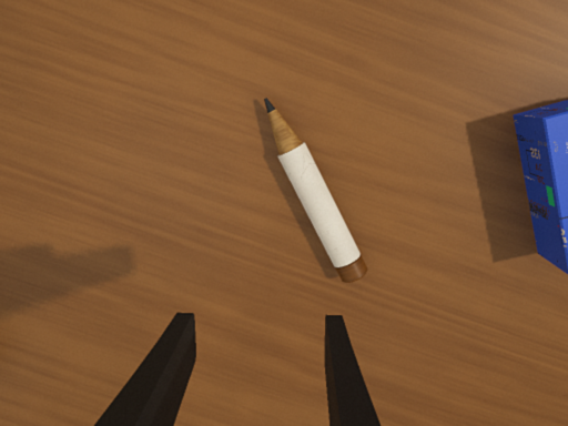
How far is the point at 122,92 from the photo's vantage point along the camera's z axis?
246 mm

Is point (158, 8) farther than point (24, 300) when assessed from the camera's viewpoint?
No

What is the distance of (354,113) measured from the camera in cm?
24.3

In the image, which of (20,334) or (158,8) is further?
(20,334)

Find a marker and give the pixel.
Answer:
(316, 200)

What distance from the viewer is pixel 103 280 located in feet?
0.89

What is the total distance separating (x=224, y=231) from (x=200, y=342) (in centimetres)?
6.7

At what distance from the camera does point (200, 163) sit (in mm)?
253

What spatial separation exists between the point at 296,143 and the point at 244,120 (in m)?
0.03

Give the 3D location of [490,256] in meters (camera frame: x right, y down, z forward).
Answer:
(0.109, 0.023, 0.258)

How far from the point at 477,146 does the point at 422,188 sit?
33 millimetres

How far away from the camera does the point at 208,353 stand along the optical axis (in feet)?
0.91

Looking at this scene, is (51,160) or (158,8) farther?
(51,160)

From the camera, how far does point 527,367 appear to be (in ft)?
0.89

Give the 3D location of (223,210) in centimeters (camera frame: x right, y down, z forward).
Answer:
(-3.2, -0.1, 25.8)

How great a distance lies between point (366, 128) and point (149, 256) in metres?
0.13

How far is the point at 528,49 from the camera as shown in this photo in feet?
0.76

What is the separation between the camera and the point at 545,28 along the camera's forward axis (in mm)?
230
